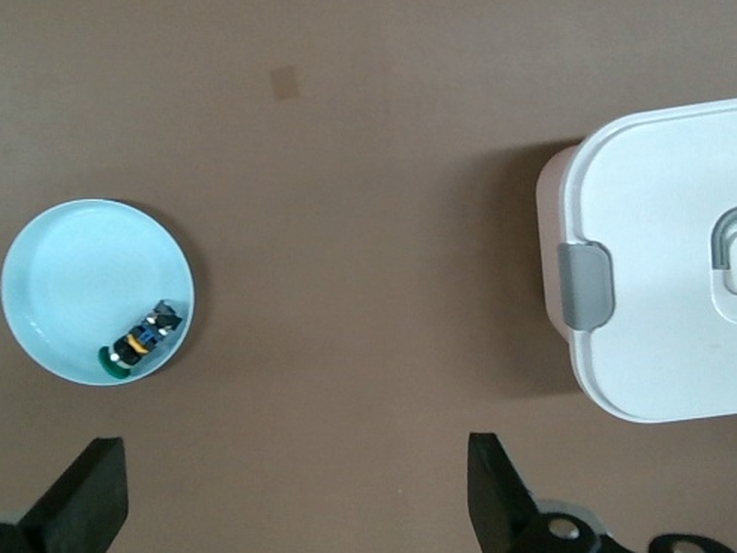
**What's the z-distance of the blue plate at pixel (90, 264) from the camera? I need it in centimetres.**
about 57.3 cm

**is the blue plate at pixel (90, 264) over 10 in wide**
no

